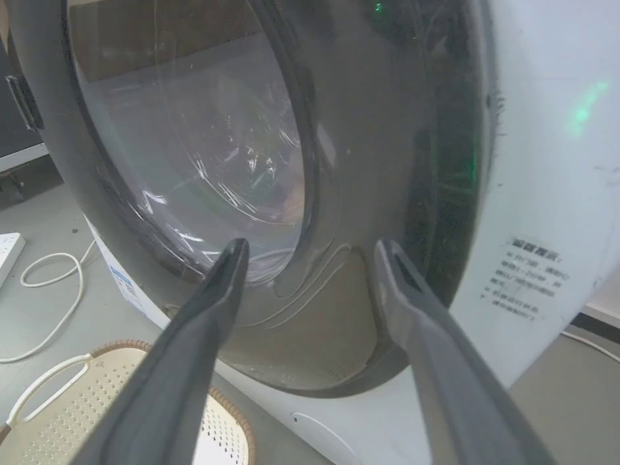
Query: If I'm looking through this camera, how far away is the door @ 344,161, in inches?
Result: Roughly 5.7 in.
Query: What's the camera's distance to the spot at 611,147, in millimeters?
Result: The camera is 120 mm from the spot at 611,147.
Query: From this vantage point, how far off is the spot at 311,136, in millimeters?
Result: 150 mm or so.
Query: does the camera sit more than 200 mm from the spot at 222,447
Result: Yes
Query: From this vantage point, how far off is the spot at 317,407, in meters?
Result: Estimated at 0.392 m.
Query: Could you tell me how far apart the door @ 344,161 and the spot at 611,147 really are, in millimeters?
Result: About 104 mm.
